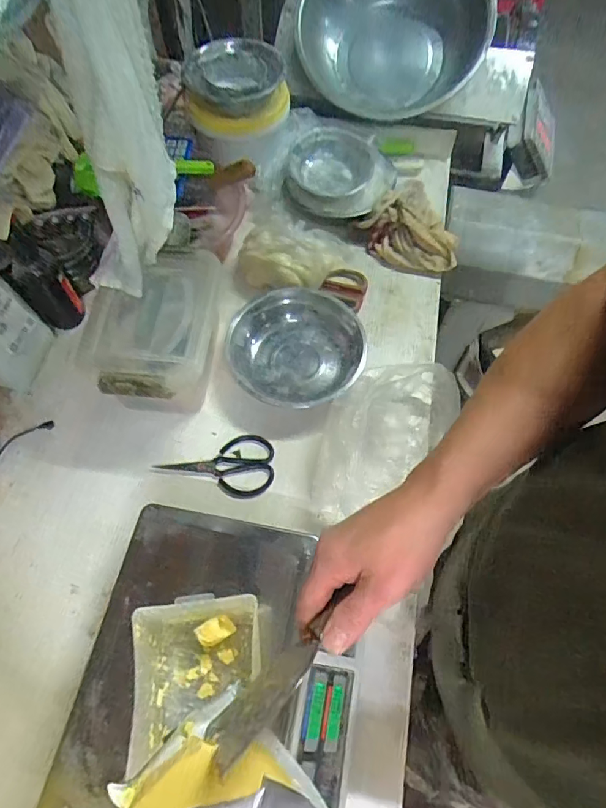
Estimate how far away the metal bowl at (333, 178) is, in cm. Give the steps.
Edge pixels: (283, 177), (396, 177)
Actual size ≈ 21.9 cm
Size in the image = 396 - 283 = 113 px
Focal length ≈ 480 px
Depth = focal length × actual size / size in the image = 480 × 21.9 / 113 = 93.0 cm
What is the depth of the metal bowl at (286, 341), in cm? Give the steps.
Edge pixels: (225, 348), (366, 348)
Actual size ≈ 23.2 cm
Size in the image = 366 - 225 = 141 px
Depth = focal length × actual size / size in the image = 480 × 23.2 / 141 = 79.0 cm
